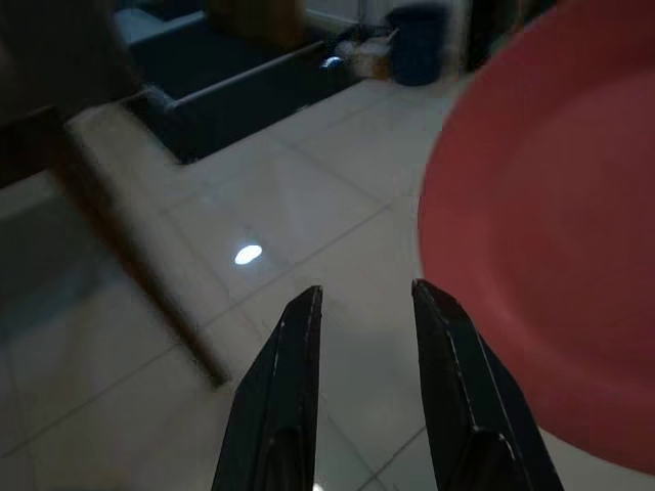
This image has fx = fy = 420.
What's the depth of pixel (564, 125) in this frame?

18.7 cm.

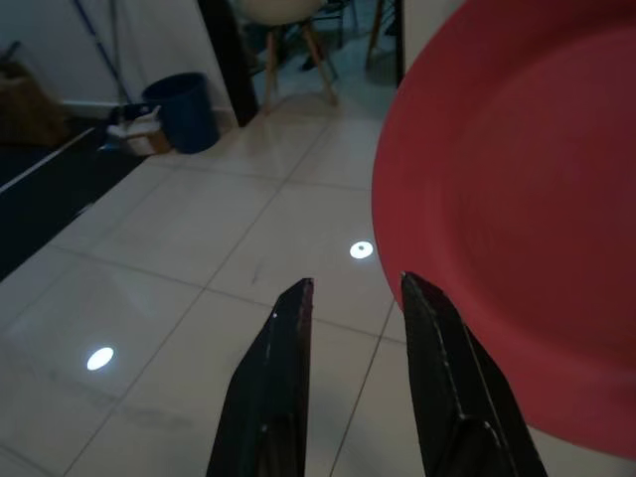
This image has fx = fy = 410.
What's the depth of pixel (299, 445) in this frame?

7.3 cm.

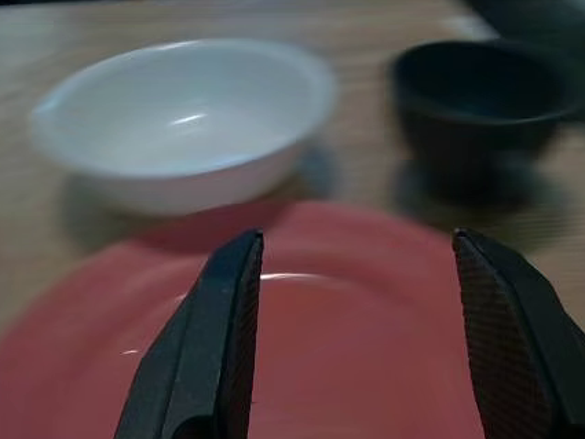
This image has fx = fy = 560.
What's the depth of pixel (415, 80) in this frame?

29.4 cm.

